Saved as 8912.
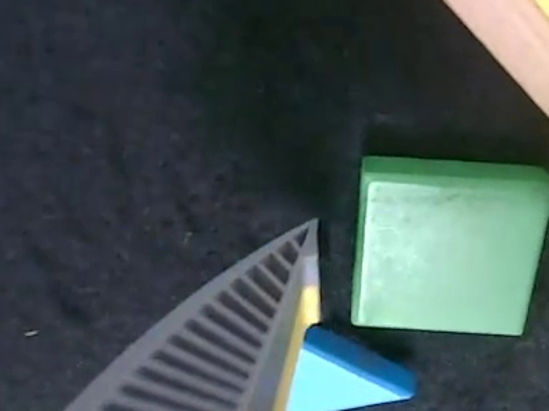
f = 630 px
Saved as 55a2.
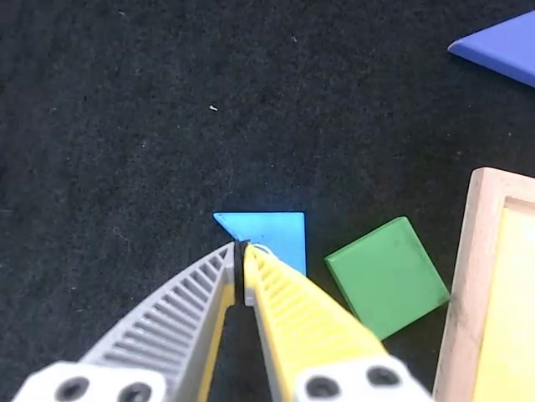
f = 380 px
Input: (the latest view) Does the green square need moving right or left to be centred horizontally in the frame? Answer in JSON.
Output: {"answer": "left"}
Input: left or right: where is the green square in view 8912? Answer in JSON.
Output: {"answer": "right"}
